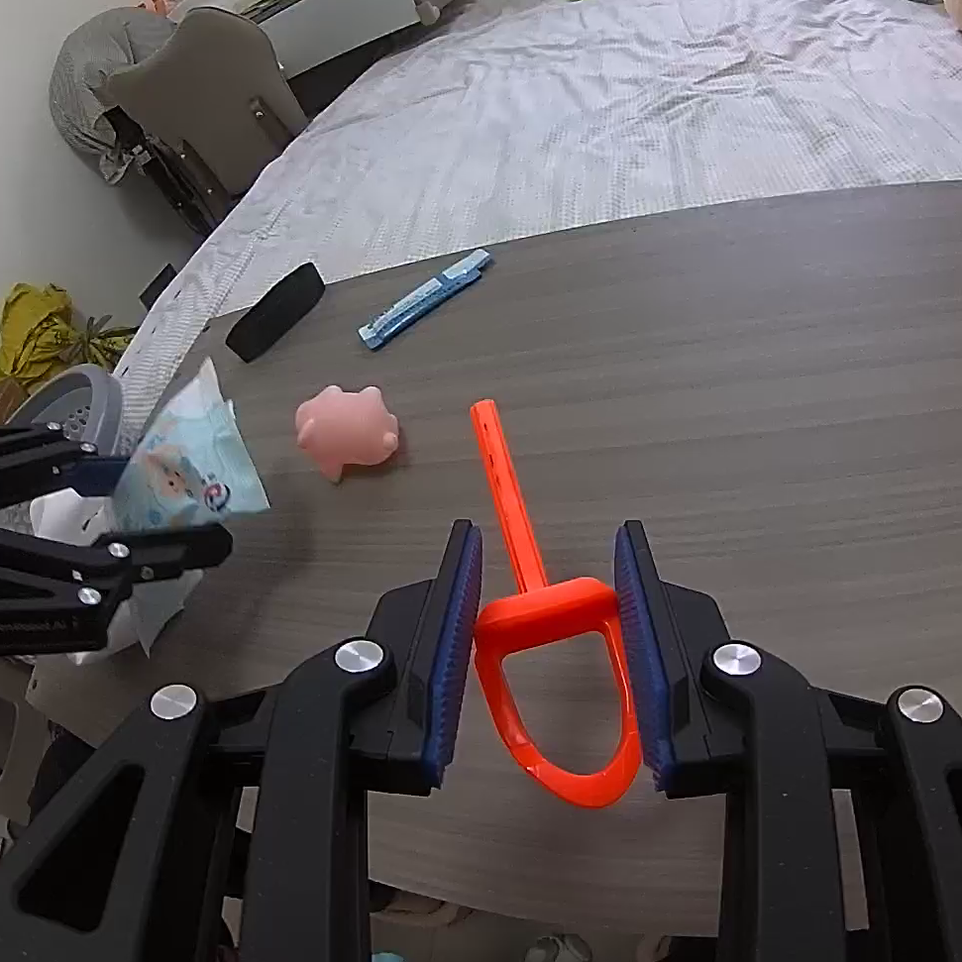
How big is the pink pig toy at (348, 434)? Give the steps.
Actual size: about 3.6 cm
Endpoints: (323, 391), (366, 465)
Size in pixels = sqrt((366 - 323)^2 + (465 - 391)^2) = 86 px
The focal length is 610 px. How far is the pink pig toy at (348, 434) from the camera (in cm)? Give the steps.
Depth = focal length * actual size / size in pixels = 610 * 3.6 / 86 = 25.5 cm
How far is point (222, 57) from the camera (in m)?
1.006
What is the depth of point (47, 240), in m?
1.169
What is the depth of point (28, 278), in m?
1.116
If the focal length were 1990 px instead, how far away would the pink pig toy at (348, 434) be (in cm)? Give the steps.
Depth = focal length * actual size / size in pixels = 1990 * 3.6 / 86 = 83.3 cm
